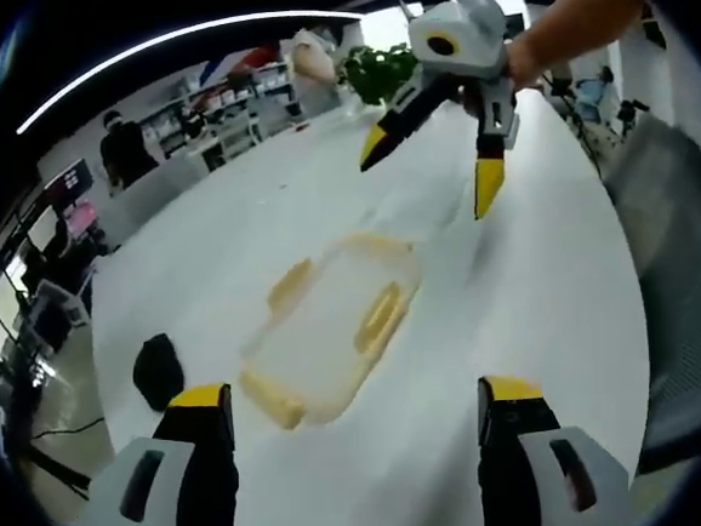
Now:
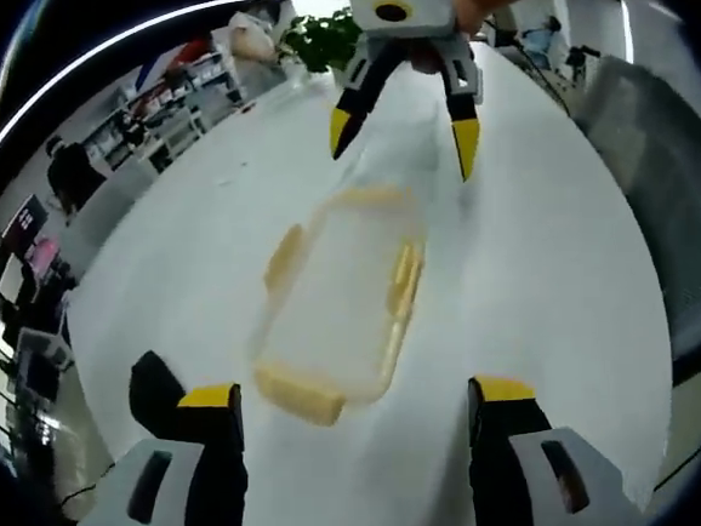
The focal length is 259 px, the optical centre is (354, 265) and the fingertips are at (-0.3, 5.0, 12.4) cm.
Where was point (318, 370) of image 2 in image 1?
[291, 383]
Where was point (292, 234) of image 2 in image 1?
[301, 267]
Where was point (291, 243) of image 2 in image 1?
[297, 275]
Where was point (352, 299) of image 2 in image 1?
[335, 332]
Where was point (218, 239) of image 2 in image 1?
[244, 252]
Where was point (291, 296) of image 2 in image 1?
[289, 318]
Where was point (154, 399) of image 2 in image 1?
[156, 376]
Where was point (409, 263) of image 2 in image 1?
[387, 310]
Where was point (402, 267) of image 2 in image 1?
[377, 313]
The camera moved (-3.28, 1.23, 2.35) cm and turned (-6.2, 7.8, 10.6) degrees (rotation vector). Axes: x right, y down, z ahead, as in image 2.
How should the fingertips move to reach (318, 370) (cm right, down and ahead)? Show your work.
Match in image 1: (291, 383)
Lens distortion: small
Corrected for the turn = (291, 383) rotated by (6.2, -7.8, -10.6) degrees = (277, 367)
Parallax in x = 277 - 318 = -41 px
Pixels from centre = 277 - 354 = -77 px
Depth = (focal length * move right - pixels from centre * move ahead) / parallax = (259 * (-3.28) - (-77) * 2.35) / (-41) = (-849.52 - (-180.95)) / (-41) = -668.57 / (-41) = 16.3 cm
Right of the camera ~ -2.4 cm
Down from the camera ~ 7.1 cm
From the fingertips = (right, down, depth) - fingertips = (-2.4, 7.1, 16.3) - (-0.3, 5.0, 12.4) = (-2.1, 2.1, 3.9) cm
Between the fingers? no
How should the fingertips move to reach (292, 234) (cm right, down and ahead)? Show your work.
Match in image 1: (301, 267)
Lens distortion: small
Corrected for the turn = (301, 267) rotated by (6.2, -7.8, -10.6) degrees = (262, 252)
Parallax in x = 262 - 292 = -30 px
Pixels from centre = 262 - 354 = -92 px
Depth = (focal length * move right - pixels from centre * move ahead) / parallax = (259 * (-3.28) - (-92) * 2.35) / (-30) = (-849.52 - (-216.2)) / (-30) = -633.32 / (-30) = 21.1 cm
Right of the camera = (x - centre x) * depth / focal length = (292 - 354) * 21.1 / 259 = -5.1 cm
Down from the camera = (y - centre y) * depth / focal length = (234 - 265) * 21.1 / 259 = -2.5 cm
From the fingertips = (right, down, depth) - fingertips = (-5.1, -2.5, 21.1) - (-0.3, 5.0, 12.4) = (-4.8, -7.5, 8.7) cm
Between the fingers? no
